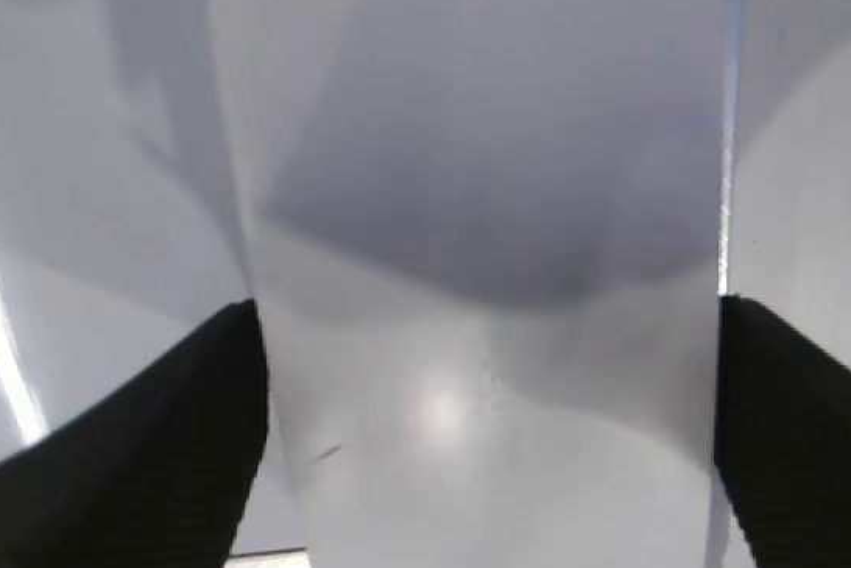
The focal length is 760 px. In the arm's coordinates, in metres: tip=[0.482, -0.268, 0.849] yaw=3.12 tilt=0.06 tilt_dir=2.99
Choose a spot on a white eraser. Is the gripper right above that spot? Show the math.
White eraser: at (477, 217)
Spot straight below the gripper: (487, 347)
Gap right in the image ≈ -0.003 m
Gap up in the image ≈ 0.028 m
Image right, in the arm's axes = (cos(yaw), sin(yaw)) = (cos(3.12), sin(3.12)) = (-1.000, 0.022)
Image up, in the arm's axes = (-sin(yaw), cos(yaw)) = (-0.022, -1.000)
Move = gap right × image right + gap up × image up = -0.003 × (-1.000, 0.022) + 0.028 × (-0.022, -1.000) = (0.002, -0.028) m
Goal = tip + move = (0.482, -0.268) + (0.002, -0.028) = (0.484, -0.296) m
Length of the move = √(0.002² + (-0.028)²) = 0.028 m
Lined up (within 0.02 m)? 0.028 ≥ 0.02, so no
